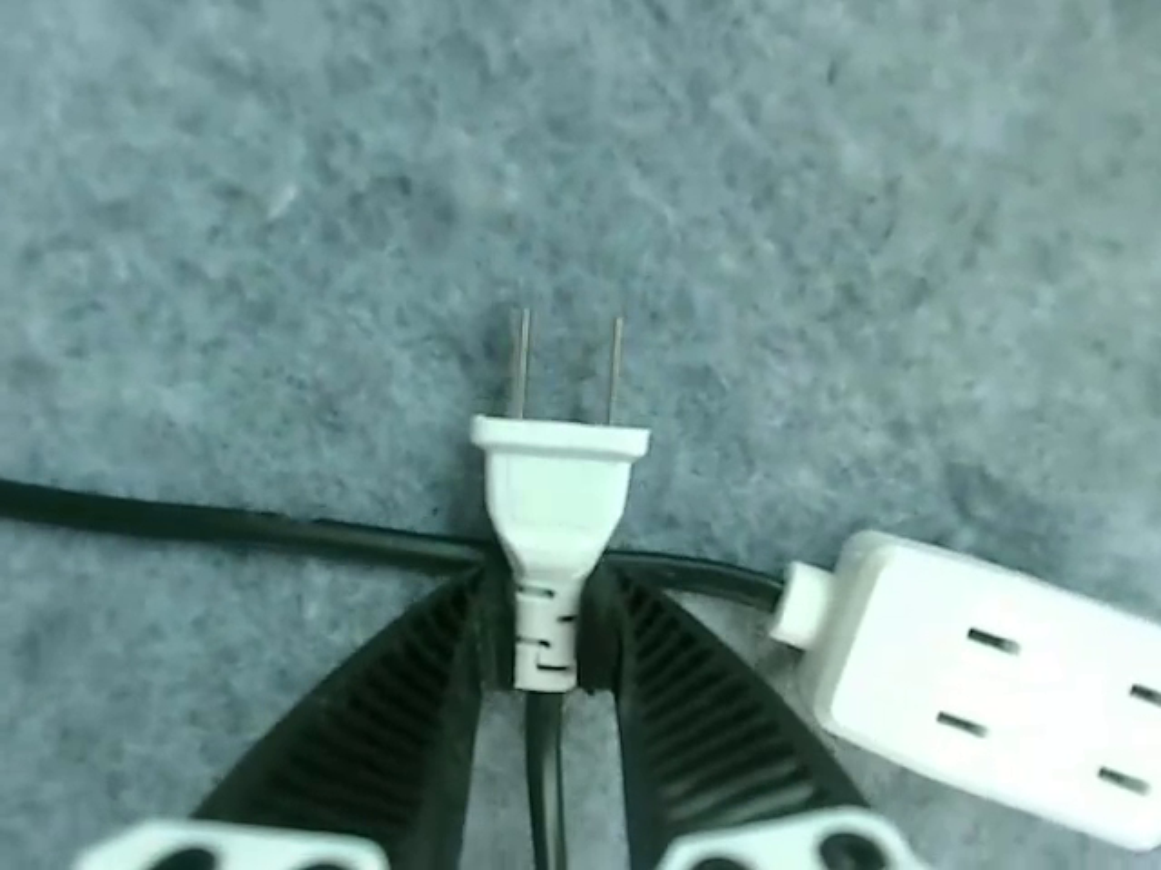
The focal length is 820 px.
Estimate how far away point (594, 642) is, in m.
0.111
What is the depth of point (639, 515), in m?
0.121
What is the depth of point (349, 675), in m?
0.097
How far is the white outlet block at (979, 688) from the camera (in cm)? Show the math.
Actual span ~ 3.1 cm
Edge pixels: (945, 784), (1021, 572)
Span in pixels = sqrt((1021 - 945)**2 + (784 - 572)**2) = 225 px
Distance = focal length * actual span / span in pixels = 820 * 3.1 / 225 = 11.3 cm
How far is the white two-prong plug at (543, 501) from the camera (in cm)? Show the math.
Actual span ~ 1.8 cm
Edge pixels: (489, 511), (628, 487)
Span in pixels = sqrt((628 - 489)**2 + (511 - 487)**2) = 141 px
Distance = focal length * actual span / span in pixels = 820 * 1.8 / 141 = 10.5 cm
